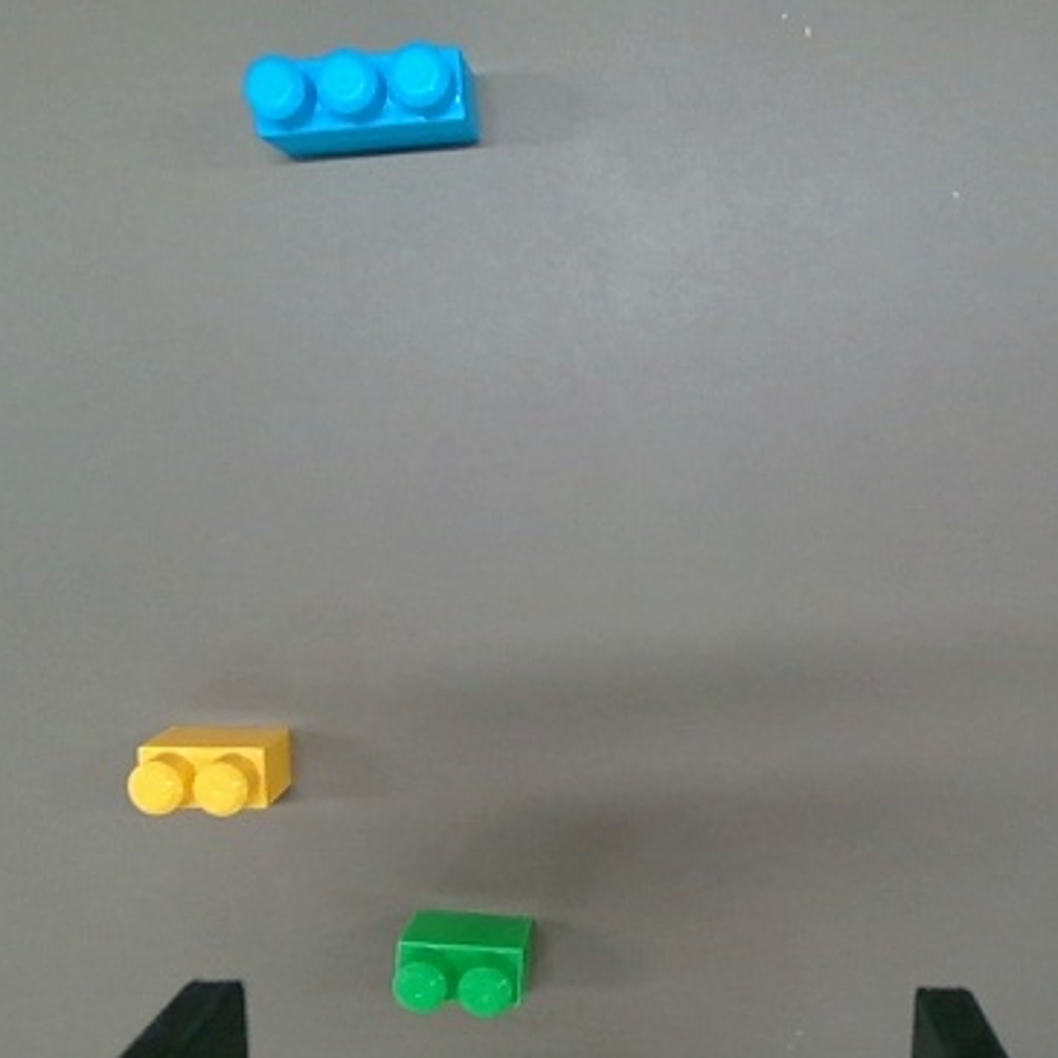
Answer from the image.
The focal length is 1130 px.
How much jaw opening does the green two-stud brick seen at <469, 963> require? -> 2.5 inches
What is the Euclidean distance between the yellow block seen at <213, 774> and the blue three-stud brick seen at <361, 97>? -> 12.5 inches
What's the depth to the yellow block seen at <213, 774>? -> 21.1 inches
